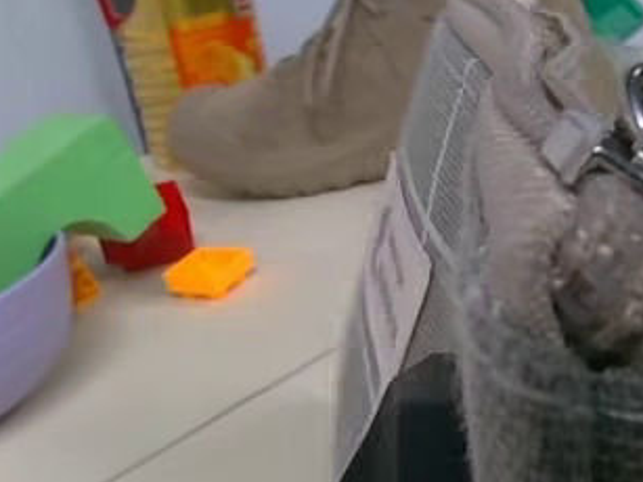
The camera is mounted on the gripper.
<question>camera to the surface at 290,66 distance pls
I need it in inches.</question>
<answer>19.2 in.</answer>
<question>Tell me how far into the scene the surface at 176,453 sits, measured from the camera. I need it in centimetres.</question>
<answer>27.0 cm.</answer>
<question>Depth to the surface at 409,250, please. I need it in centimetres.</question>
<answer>13.9 cm.</answer>
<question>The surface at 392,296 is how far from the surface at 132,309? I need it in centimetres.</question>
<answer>26.8 cm.</answer>
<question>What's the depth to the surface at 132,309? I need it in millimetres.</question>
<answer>389 mm.</answer>
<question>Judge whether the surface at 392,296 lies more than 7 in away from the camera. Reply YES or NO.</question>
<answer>NO.</answer>
